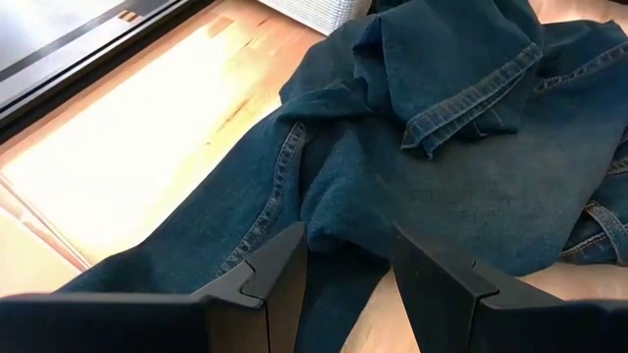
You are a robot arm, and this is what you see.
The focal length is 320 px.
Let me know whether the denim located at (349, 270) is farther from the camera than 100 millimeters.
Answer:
Yes
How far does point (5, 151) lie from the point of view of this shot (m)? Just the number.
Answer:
0.305
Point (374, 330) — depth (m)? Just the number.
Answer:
0.235
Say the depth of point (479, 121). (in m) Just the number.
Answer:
0.282
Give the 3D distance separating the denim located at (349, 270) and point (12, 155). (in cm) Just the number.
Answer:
33.7
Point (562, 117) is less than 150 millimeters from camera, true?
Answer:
No
